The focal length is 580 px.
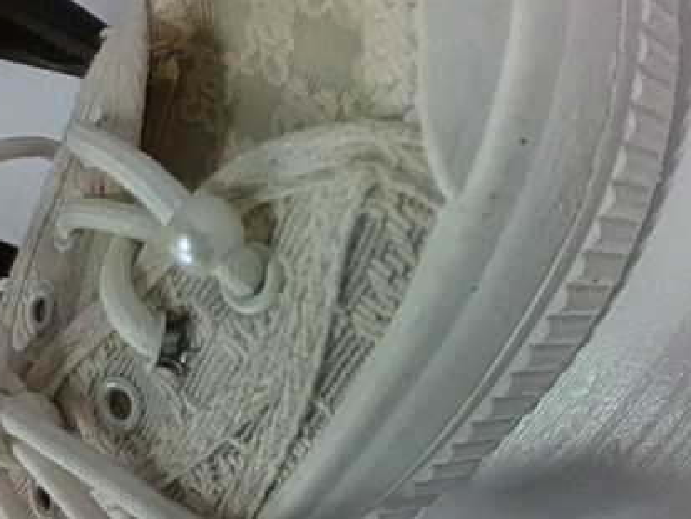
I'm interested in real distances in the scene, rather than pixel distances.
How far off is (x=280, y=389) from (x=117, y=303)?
2.6cm

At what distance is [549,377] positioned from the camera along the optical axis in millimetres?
84

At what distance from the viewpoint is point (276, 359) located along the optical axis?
0.226 ft

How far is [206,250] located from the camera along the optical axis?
67mm

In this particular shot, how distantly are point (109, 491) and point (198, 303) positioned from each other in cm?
3.1

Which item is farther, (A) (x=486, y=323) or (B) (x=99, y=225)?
(B) (x=99, y=225)

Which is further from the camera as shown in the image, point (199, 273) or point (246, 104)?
point (246, 104)

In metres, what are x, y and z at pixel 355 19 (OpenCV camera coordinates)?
(0.001, -0.034, 0.077)

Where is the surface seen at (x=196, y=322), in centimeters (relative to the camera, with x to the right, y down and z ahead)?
(-2.0, 0.8, 7.4)

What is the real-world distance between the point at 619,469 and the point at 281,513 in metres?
0.055

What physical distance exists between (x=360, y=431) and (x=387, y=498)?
22 mm

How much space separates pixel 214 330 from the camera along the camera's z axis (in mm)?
73

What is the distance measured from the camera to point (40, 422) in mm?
76

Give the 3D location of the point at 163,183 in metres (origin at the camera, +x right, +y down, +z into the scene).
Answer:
(-0.023, -0.010, 0.070)

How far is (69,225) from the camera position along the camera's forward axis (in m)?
0.089

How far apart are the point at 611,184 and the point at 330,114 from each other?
0.041 m

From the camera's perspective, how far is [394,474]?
77mm

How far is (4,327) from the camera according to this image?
8.0cm

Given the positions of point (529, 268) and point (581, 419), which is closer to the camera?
point (529, 268)

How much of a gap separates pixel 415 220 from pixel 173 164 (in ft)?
0.189

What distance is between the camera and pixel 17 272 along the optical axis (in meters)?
0.098
